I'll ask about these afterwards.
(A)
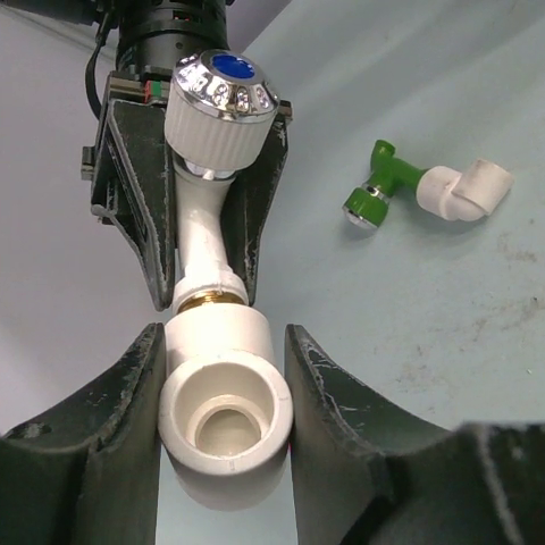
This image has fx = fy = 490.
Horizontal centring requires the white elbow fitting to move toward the left.
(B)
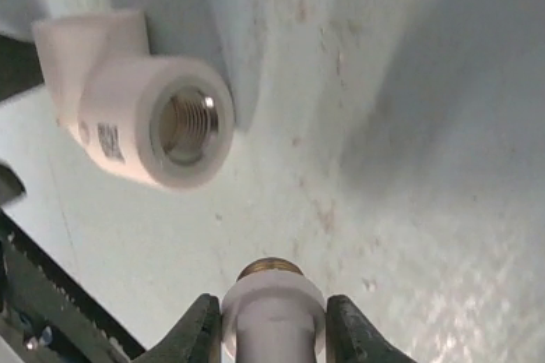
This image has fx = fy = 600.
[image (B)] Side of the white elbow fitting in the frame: left.
